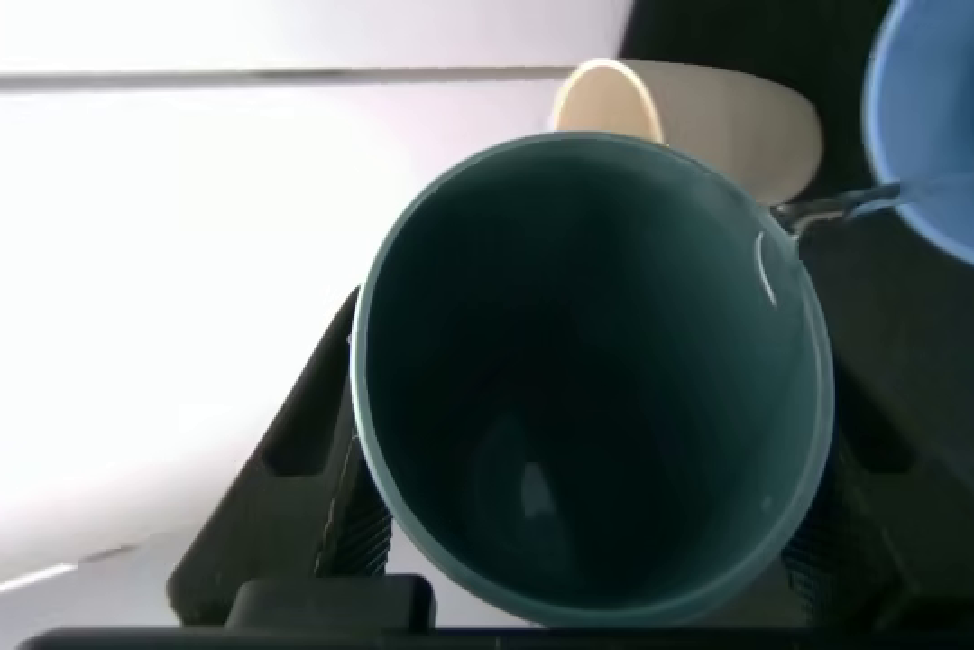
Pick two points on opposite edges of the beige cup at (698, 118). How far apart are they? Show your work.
Physical size ≈ 11.4 cm
Edge pixels: (572, 73), (817, 160)
Size in pixels = sqrt((817 - 572)^2 + (160 - 73)^2) = 260 px
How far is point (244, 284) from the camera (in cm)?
38.9
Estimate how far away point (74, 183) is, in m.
0.315
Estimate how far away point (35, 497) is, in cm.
44.2
